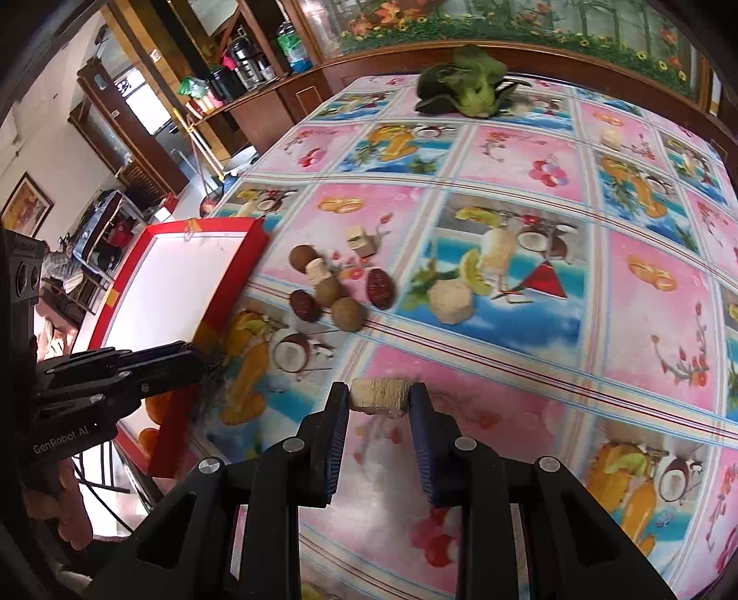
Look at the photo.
I need the actual distance from point <169, 148> to point <433, 283>, not the on-screen one. Answer in m. Leave out the unit.
4.620
Find the depth of point <375, 220>. Answer in m. Leave out the unit.
0.236
What's the z-distance of point <433, 283> from the camera, in m? Leave out the unit.
0.192
